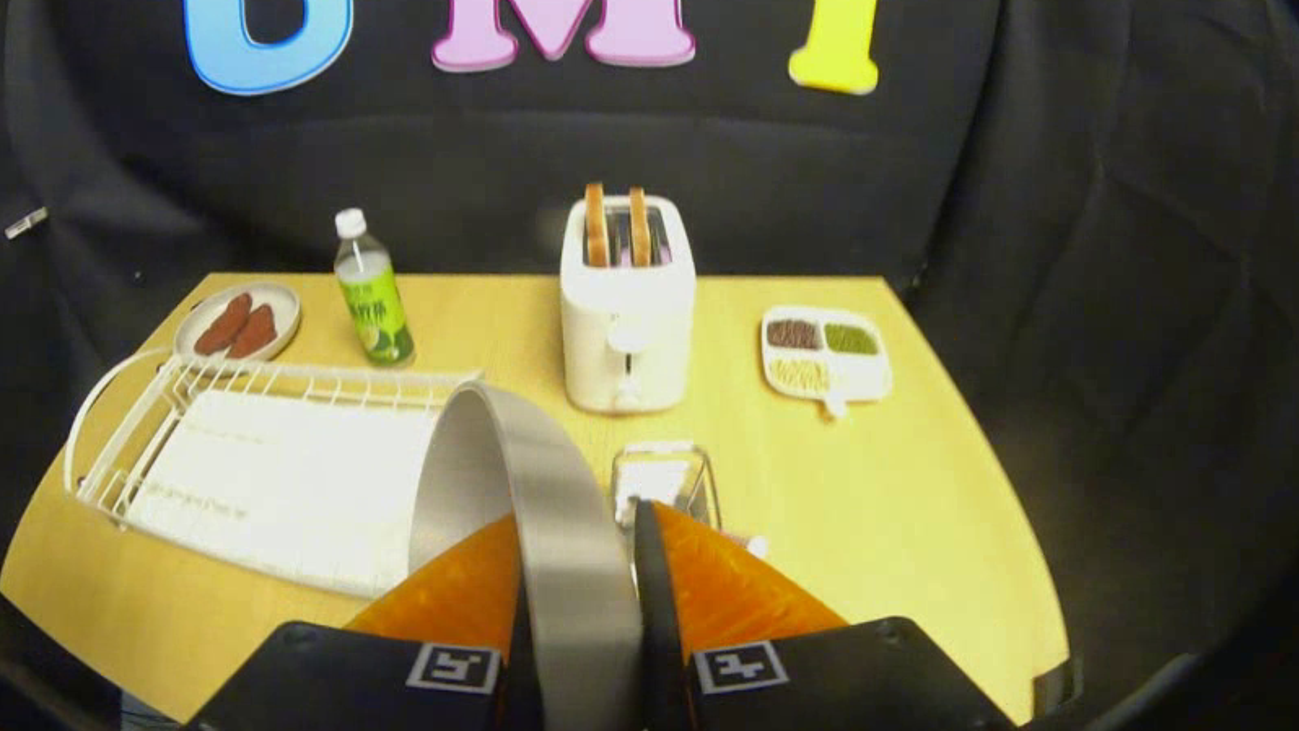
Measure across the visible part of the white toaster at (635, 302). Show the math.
Actual size ≈ 11.5 cm
Edges: (560, 302), (694, 302)
Size in the image = 694 - 560 = 134 px
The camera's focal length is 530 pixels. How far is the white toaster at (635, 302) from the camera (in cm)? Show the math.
Depth = focal length · actual size / size in the image = 530 · 11.5 / 134 = 45.5 cm
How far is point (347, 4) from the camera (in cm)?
55.2
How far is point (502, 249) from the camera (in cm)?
80.7
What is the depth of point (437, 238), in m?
0.788
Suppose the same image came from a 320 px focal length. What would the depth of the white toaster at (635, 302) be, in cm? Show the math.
Depth = focal length · actual size / size in the image = 320 · 11.5 / 134 = 27.5 cm
